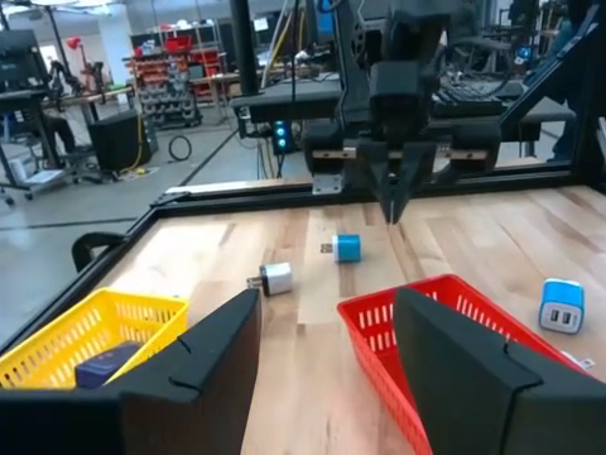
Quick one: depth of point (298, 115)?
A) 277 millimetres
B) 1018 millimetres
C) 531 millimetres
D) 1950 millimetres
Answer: B
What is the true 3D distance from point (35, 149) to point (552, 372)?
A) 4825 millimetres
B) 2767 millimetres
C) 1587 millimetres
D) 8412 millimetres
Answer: A
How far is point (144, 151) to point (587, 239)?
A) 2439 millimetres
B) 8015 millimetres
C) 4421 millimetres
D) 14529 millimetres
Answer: C
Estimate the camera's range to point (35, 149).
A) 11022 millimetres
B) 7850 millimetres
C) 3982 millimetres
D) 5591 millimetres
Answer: C
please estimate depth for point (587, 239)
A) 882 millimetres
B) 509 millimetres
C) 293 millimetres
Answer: B
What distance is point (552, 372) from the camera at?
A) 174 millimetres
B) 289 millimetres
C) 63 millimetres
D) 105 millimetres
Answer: C
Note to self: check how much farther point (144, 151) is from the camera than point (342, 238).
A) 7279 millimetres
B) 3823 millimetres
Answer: B
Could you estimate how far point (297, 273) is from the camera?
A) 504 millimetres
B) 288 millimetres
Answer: A
